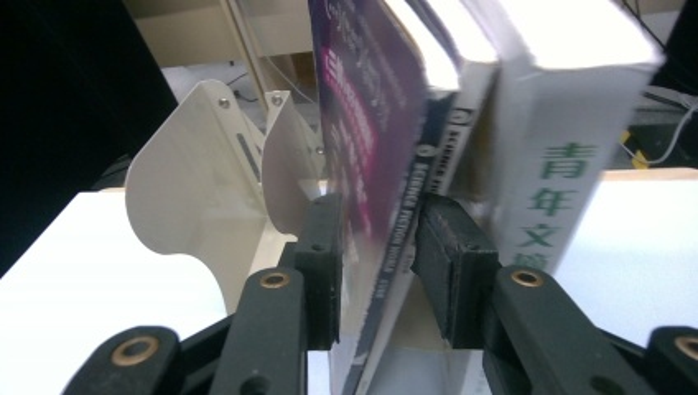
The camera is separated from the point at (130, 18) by 114.3 centimetres.
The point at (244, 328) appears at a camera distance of 5.7 centimetres.
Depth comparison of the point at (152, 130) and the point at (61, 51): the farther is the point at (152, 130).
